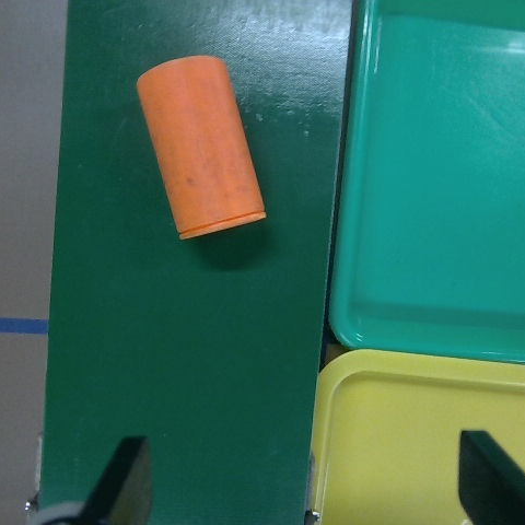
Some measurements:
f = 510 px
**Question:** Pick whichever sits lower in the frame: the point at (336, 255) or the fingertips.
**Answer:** the fingertips

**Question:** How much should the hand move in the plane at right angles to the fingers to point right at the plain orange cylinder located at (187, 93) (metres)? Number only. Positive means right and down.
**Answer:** (-0.047, -0.127)

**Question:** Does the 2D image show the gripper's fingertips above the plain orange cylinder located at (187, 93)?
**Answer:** no

